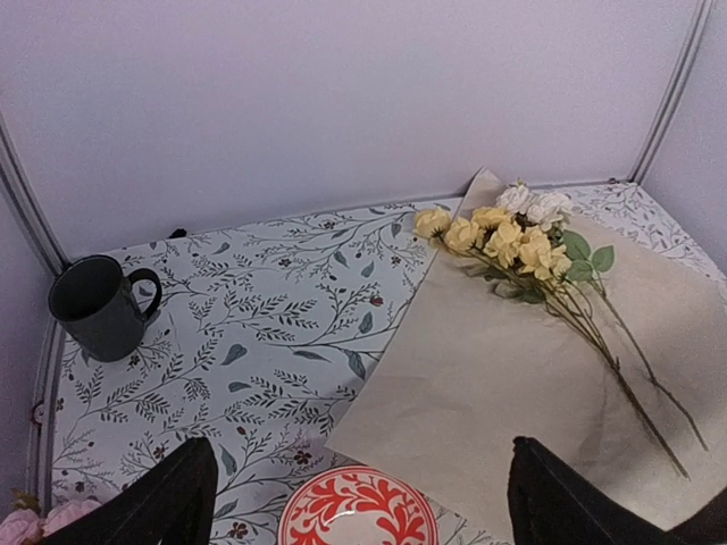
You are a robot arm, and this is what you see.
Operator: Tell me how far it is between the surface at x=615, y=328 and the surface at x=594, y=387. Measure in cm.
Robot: They're about 10.9 cm apart.
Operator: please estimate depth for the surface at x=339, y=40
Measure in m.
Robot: I'd estimate 0.408 m.
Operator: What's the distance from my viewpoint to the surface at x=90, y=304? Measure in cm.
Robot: 36.4 cm, roughly.
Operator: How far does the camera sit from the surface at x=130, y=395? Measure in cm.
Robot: 33.9 cm from the camera.
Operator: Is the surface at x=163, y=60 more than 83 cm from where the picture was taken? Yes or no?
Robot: No.
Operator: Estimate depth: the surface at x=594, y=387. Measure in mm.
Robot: Around 378 mm.
